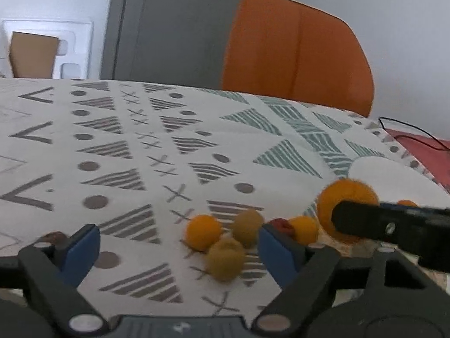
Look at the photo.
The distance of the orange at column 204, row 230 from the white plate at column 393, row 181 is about 25.0 centimeters.
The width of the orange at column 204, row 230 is 2.2 centimeters.
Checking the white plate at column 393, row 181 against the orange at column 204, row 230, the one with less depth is the orange.
